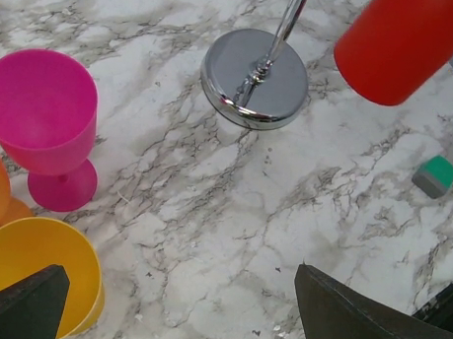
Prompt: If a waterline drawn on the image rose steadily from its bottom edge, which of the yellow cup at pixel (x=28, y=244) or the pink goblet would it reach last?
Response: the pink goblet

Prompt: As the wrist camera sees it, which direction, right or left, takes the gripper away from contact with the yellow cup?
Response: right

Prompt: A card covers exactly one half of the image, left or right. Which half must it be if the pink goblet is showing?
Response: right

